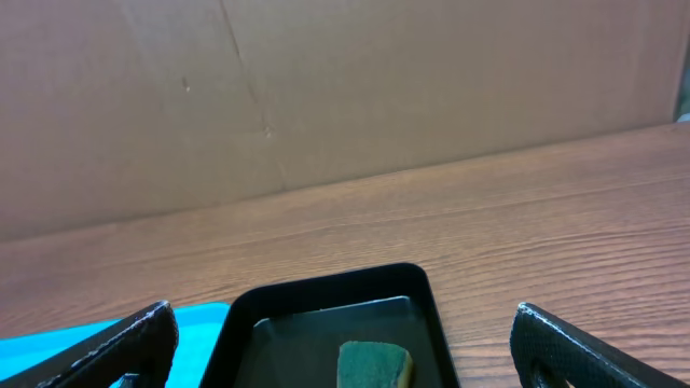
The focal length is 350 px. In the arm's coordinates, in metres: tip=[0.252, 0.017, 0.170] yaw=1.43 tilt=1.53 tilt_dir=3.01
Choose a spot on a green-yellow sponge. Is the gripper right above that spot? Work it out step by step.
Green-yellow sponge: at (376, 368)
Going straight down, the gripper lands: below the picture
Offset right in the picture ~ -0.010 m
Offset up in the picture ~ 0.100 m
Picture right, in the arm's axes = (cos(yaw), sin(yaw)) = (cos(1.43), sin(1.43)) = (0.140, 0.990)
Picture up, in the arm's axes = (-sin(yaw), cos(yaw)) = (-0.990, 0.140)
Move = offset right * picture right + offset up * picture up = -0.010 * (0.140, 0.990) + 0.100 * (-0.990, 0.140) = (-0.100, 0.004) m
New position = tip + move = (0.252, 0.017) + (-0.100, 0.004) = (0.152, 0.021) m
Distance to move = sqrt((-0.100)**2 + 0.004**2) = 0.100 m
Lined up (within 0.02 m)? 0.100 >= 0.02, so no
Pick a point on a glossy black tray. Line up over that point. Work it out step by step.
Glossy black tray: at (325, 296)
Going straight down, the gripper lands: below the picture
Offset right in the picture ~ -0.057 m
Offset up in the picture ~ 0.194 m
Picture right, in the arm's axes = (cos(yaw), sin(yaw)) = (cos(1.43), sin(1.43)) = (0.140, 0.990)
Picture up, in the arm's axes = (-sin(yaw), cos(yaw)) = (-0.990, 0.140)
Move = offset right * picture right + offset up * picture up = -0.057 * (0.140, 0.990) + 0.194 * (-0.990, 0.140) = (-0.200, -0.029) m
New position = tip + move = (0.252, 0.017) + (-0.200, -0.029) = (0.052, -0.012) m
Distance to move = sqrt((-0.200)**2 + (-0.029)**2) = 0.202 m
Lined up before moving (within 0.02 m)? 0.202 >= 0.02, so no
